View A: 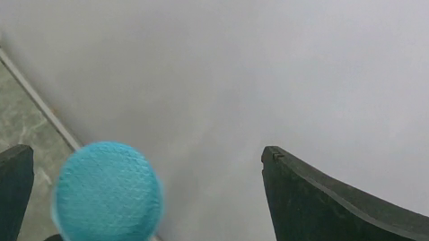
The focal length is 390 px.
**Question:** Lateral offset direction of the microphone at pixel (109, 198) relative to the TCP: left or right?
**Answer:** Left.

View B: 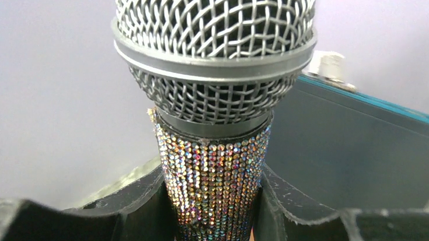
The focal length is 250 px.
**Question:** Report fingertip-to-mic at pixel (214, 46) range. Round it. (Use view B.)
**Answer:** 10 centimetres.

